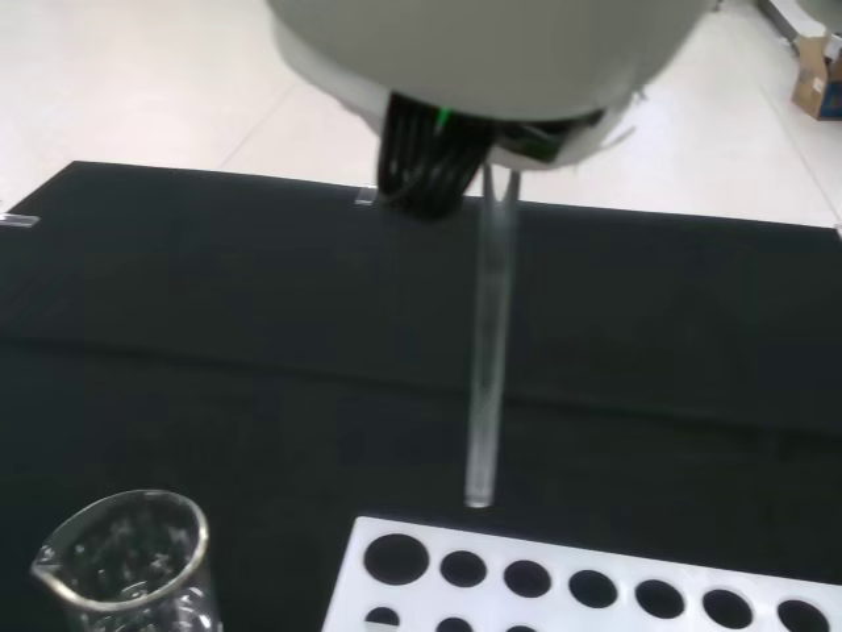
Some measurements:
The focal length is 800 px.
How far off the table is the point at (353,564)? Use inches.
3.4

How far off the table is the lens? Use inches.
15.0

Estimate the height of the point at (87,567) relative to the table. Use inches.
2.9

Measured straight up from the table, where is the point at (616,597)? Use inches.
3.4

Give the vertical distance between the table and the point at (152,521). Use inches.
3.2

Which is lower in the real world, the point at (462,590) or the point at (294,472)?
point at (294,472)

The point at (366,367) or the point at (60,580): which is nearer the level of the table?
point at (366,367)

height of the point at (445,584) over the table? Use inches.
3.4

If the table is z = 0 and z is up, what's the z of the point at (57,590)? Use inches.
3.6

